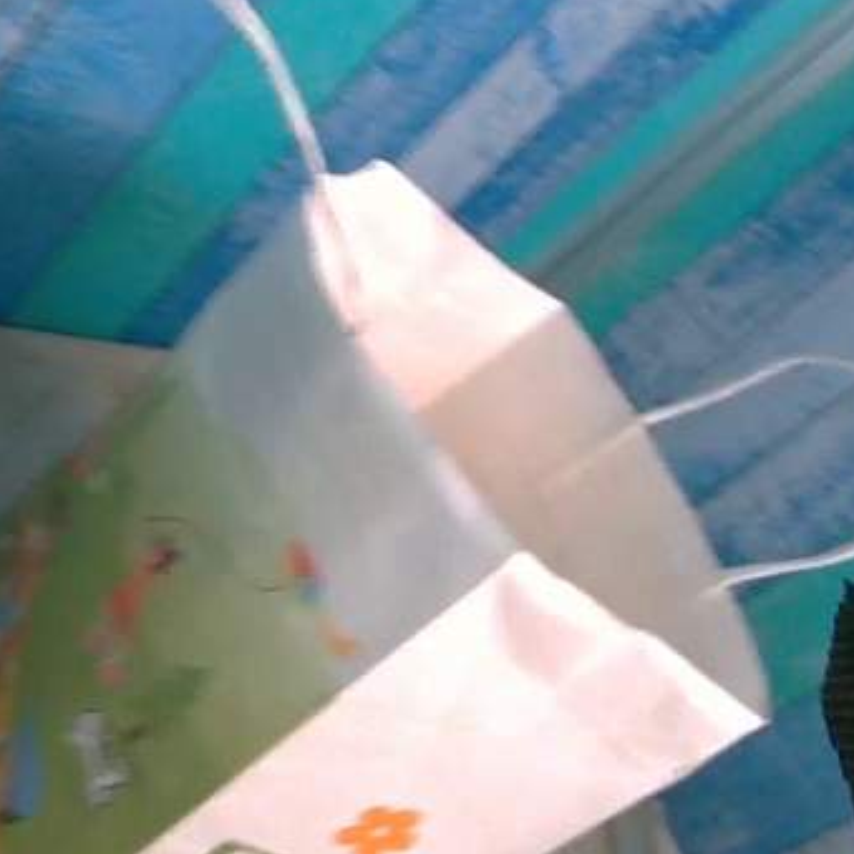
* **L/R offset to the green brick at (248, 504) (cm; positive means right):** no green brick in view
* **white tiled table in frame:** no
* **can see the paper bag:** yes
